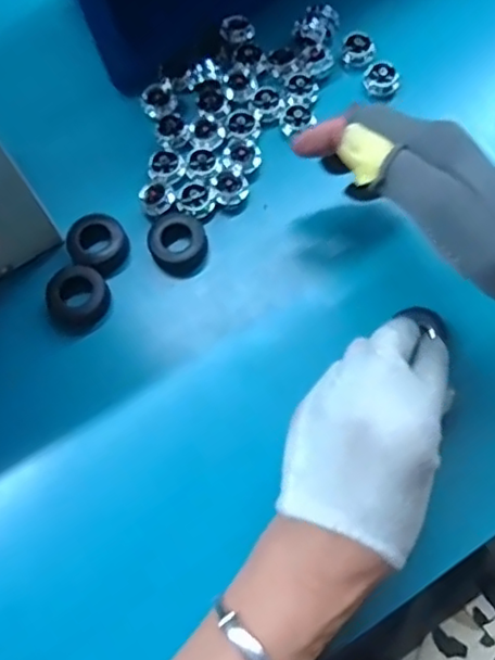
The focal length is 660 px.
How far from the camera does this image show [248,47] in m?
0.479

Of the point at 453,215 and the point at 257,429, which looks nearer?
the point at 453,215

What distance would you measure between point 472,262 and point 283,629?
20.2cm

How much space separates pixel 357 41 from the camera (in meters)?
0.477

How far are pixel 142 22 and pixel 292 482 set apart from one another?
23.63 inches

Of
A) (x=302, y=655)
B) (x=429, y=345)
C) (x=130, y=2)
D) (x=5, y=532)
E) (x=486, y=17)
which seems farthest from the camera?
(x=130, y=2)

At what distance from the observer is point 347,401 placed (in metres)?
0.318

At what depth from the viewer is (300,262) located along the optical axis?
17.41 inches

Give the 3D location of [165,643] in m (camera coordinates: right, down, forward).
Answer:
(-0.048, 0.185, 0.393)

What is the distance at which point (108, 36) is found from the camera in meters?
0.751

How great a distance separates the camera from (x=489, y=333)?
1.401 feet

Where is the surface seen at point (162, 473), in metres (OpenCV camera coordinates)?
(-0.052, 0.090, 0.415)

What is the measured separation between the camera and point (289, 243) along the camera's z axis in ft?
1.469

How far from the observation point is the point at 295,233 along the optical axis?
1.476 ft

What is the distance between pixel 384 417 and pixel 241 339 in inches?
5.48

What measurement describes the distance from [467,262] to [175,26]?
550 mm

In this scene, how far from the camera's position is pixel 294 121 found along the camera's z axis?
46.4 cm

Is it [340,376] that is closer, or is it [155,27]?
[340,376]

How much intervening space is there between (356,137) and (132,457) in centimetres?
23.3

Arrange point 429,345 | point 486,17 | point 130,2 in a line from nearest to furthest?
1. point 429,345
2. point 486,17
3. point 130,2

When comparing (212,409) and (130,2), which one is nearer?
(212,409)

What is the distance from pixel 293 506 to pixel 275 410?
8.7cm

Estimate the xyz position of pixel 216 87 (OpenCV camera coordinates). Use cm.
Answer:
(-2.1, -17.3, 47.4)
